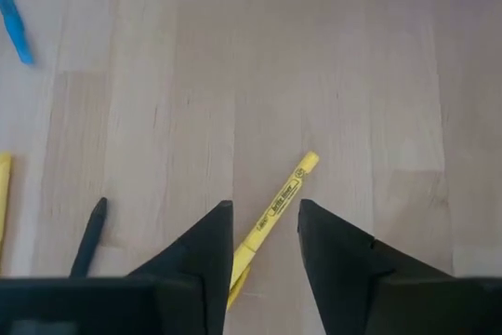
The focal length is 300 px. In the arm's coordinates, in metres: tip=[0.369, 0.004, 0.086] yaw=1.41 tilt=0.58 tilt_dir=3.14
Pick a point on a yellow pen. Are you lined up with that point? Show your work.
Yellow pen: at (278, 209)
Where the gripper would land: (271, 224)
Gap right in the picture ≈ 0.004 m
Gap up in the picture ≈ 0.010 m
Picture right, in the arm's axes = (cos(yaw), sin(yaw)) = (cos(1.41), sin(1.41)) = (0.160, 0.987)
Picture up, in the arm's axes = (-sin(yaw), cos(yaw)) = (-0.987, 0.160)
Move = gap right · picture right + gap up · picture up = 0.004 · (0.160, 0.987) + 0.010 · (-0.987, 0.160) = (-0.009, 0.006) m
Target = tip + move = (0.369, 0.004) + (-0.009, 0.006) = (0.360, 0.010) m
Length of the move = √((-0.009)² + 0.006²) = 0.011 m
Lined up (within 0.02 m)? 0.011 < 0.02, so yes
